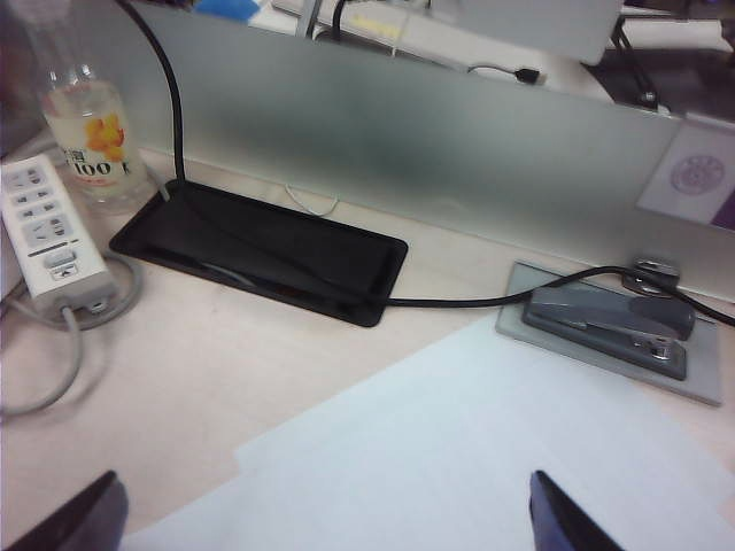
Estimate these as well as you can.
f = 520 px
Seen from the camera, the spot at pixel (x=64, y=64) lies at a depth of 41.9cm.
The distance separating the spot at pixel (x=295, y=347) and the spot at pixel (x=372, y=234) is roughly 14.7cm.
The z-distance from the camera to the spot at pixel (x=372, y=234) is 51.4cm.
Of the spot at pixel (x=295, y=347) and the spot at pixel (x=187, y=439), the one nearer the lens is the spot at pixel (x=187, y=439).
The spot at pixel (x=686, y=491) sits 36.5cm from the camera.
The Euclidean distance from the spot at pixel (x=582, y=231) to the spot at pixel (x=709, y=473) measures 21.8cm.
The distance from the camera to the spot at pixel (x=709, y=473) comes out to 37.5cm.
